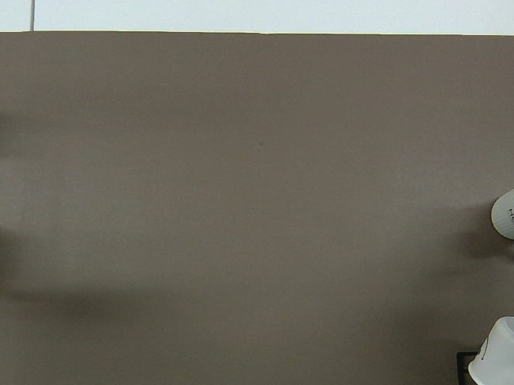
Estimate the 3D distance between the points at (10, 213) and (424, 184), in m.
0.67
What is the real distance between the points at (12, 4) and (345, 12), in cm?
56.5
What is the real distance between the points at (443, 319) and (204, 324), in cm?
37.8
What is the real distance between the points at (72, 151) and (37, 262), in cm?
19.0
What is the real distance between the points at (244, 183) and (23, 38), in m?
0.44
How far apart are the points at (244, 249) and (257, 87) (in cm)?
27.1
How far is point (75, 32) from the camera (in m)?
0.89
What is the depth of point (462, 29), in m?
0.90
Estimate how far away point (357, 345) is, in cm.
84.2
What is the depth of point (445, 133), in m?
0.88
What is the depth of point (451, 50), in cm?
89.0
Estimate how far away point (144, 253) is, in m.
0.85
